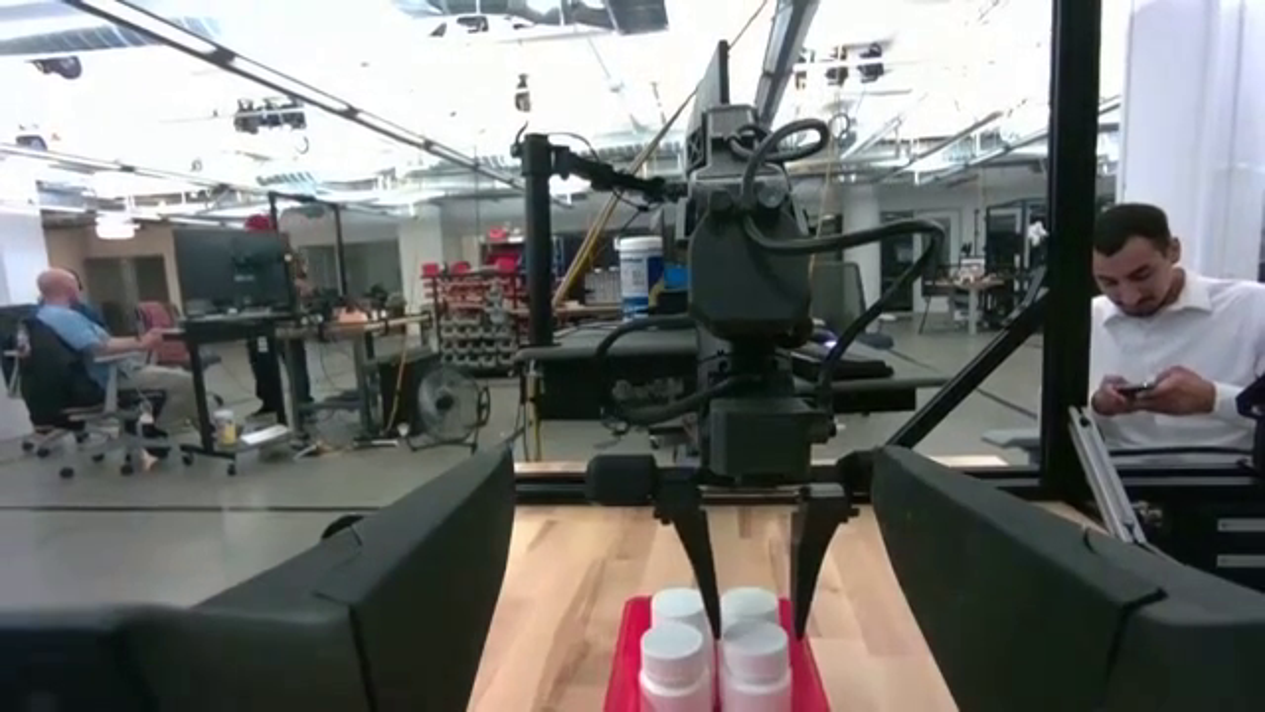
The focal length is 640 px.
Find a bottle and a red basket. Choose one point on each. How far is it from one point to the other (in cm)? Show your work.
Bottle: pixel (674, 679), depth ≈ 35.2 cm
Red basket: pixel (629, 669), depth ≈ 39.8 cm
Gap in the image plane ≈ 3.1 cm
Depth gap = 39.8 − 35.2 = 4.6 cm
Total distance = √(gap in the image plane² + depth gap²) = √(3.1² + 4.6²) = 5.5 cm
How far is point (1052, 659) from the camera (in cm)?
6.7
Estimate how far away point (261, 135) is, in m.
4.478
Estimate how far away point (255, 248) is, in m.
3.569
